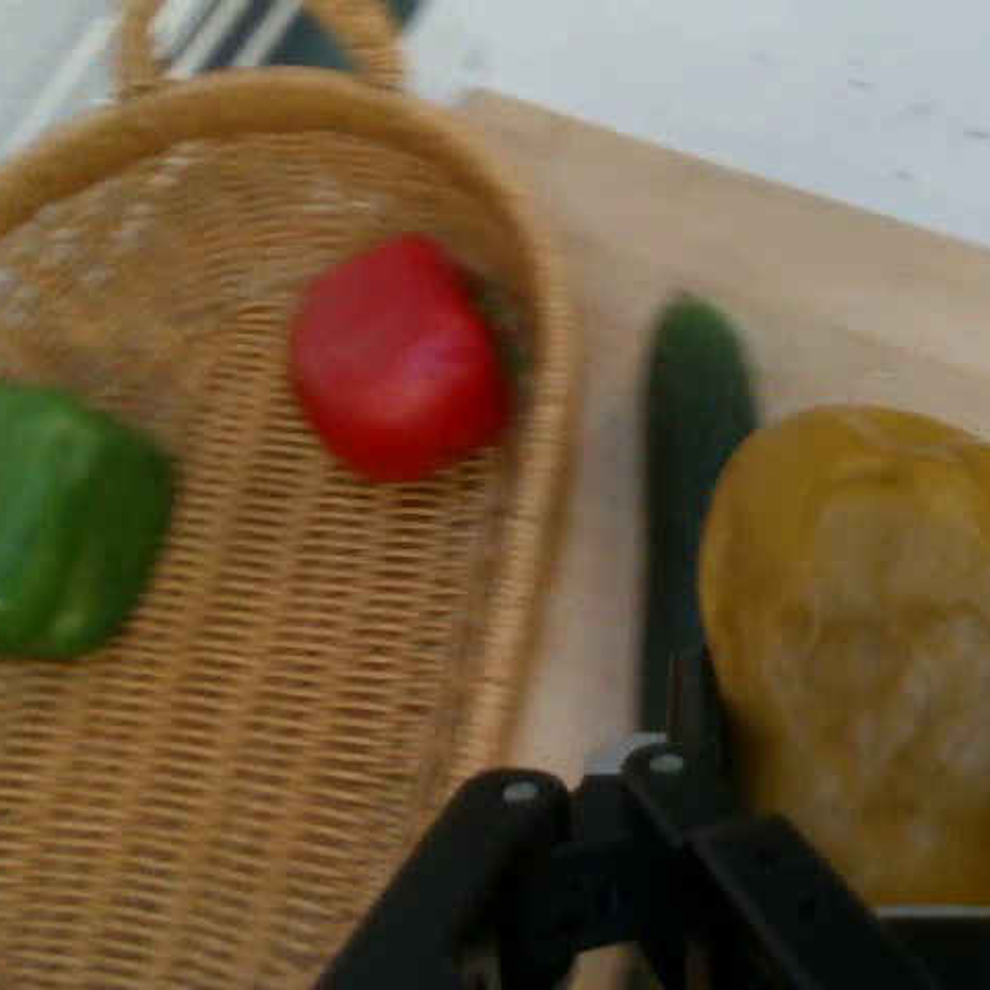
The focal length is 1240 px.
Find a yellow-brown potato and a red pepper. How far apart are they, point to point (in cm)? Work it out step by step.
Yellow-brown potato: at (885, 588), depth ≈ 15.5 cm
Red pepper: at (399, 376), depth ≈ 36.7 cm
Offset in the image plane ≈ 11.3 cm
Depth offset = 36.7 - 15.5 = 21.2 cm
Total distance = √(offset in the image plane² + depth offset²) = √(11.3² + 21.2²) = 24.0 cm
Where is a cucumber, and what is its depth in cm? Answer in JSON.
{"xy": [698, 382], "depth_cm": 38.5}
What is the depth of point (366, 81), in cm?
40.5
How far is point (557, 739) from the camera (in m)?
0.391
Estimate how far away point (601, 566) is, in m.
0.412
